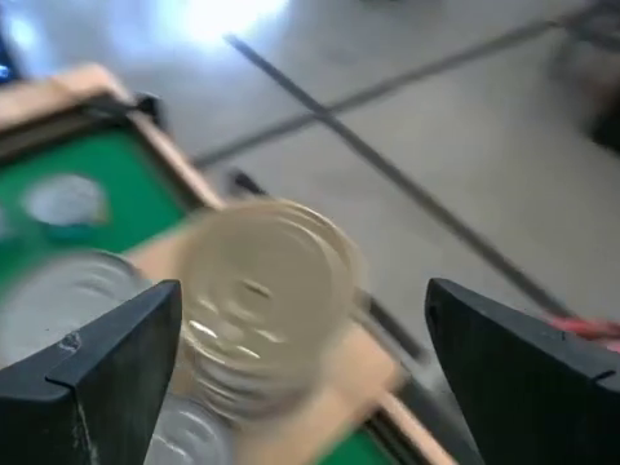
depth of pixel (x=443, y=340): 0.10m.
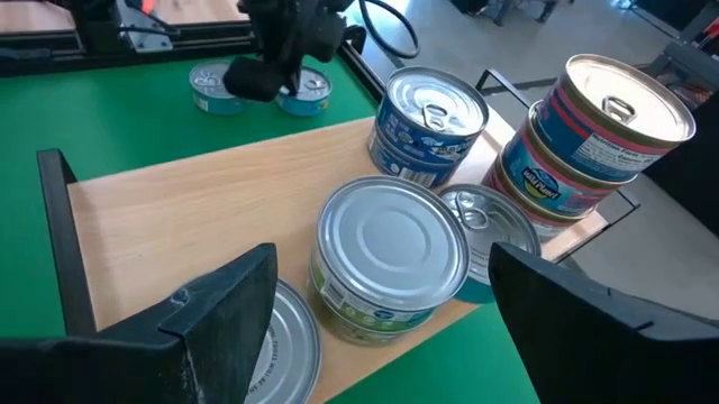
depth of pixel (x=715, y=55): 2.25m.
